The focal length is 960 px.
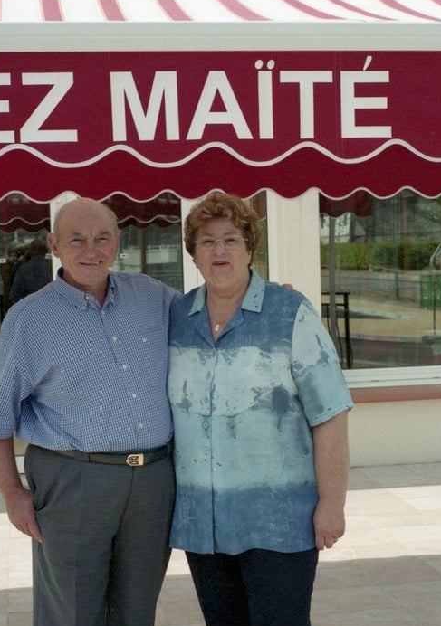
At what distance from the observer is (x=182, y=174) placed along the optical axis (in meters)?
3.15

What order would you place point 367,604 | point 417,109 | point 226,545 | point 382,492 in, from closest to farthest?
point 226,545
point 417,109
point 367,604
point 382,492

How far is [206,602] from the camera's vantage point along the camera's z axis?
2767mm

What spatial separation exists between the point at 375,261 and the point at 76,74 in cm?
447

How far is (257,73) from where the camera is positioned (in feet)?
10.1

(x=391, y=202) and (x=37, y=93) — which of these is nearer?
(x=37, y=93)

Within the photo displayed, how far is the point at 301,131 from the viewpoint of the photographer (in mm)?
3139

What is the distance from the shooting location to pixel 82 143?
9.95 feet

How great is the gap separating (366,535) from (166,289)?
2.94 m

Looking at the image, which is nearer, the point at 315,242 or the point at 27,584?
the point at 27,584

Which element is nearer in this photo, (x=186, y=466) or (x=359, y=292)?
(x=186, y=466)

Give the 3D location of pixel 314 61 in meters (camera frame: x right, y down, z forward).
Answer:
(0.30, -0.81, 3.11)

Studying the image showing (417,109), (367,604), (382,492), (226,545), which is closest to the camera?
(226,545)

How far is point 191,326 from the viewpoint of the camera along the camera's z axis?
2.71 metres

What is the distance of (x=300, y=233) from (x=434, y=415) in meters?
1.64

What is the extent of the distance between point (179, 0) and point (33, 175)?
101 cm

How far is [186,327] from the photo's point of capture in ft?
8.93

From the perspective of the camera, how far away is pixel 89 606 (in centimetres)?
280

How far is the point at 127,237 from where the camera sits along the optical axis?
7.04 meters

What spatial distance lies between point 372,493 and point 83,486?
3897 millimetres

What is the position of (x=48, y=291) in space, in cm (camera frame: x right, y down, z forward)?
(-50, -6, 279)

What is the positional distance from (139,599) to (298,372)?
2.88 ft

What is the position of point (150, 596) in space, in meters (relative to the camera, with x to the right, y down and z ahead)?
(-0.21, 0.86, 2.87)
